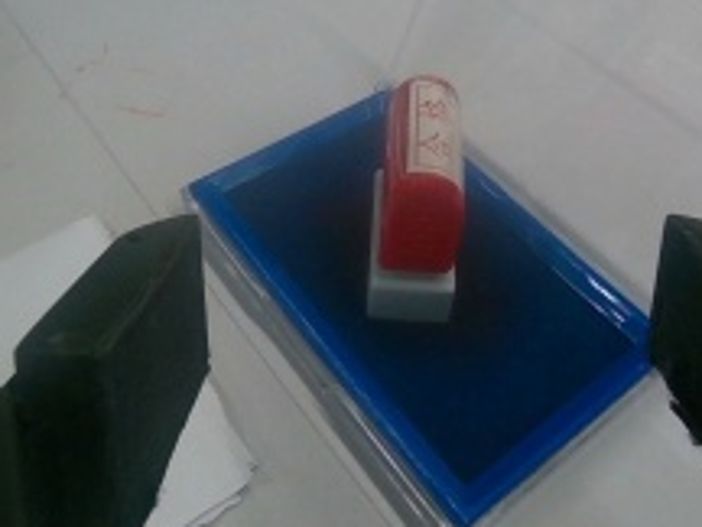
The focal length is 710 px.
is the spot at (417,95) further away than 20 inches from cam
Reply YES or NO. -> NO
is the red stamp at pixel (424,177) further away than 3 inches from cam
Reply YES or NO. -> YES
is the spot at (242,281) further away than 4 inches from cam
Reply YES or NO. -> YES
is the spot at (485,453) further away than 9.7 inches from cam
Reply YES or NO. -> NO
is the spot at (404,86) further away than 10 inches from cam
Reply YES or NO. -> NO
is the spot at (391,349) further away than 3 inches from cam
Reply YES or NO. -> YES
